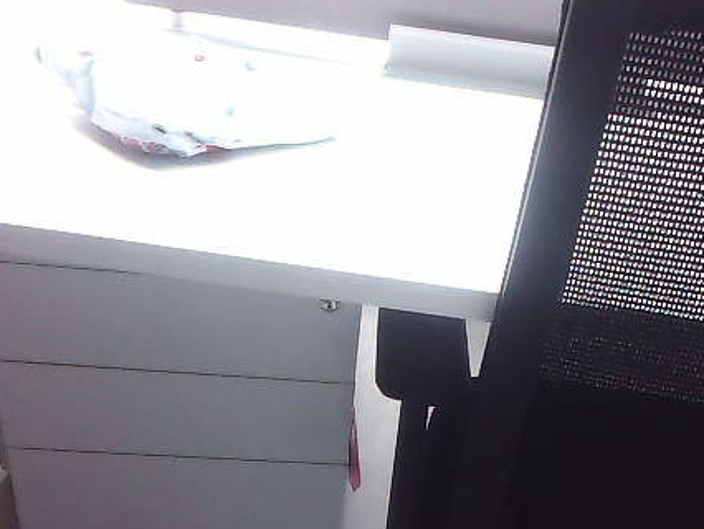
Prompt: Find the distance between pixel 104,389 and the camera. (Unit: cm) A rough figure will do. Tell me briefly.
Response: Its depth is about 102 centimetres.

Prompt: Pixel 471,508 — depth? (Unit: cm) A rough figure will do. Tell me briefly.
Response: Approximately 56 centimetres.

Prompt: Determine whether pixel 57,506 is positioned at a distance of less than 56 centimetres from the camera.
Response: No.

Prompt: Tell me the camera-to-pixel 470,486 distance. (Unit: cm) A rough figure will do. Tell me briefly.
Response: Around 55 centimetres.

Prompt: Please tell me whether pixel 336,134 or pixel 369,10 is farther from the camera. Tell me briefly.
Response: Pixel 369,10 is farther.

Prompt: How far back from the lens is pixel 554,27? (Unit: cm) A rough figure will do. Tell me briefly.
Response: 119 centimetres or so.

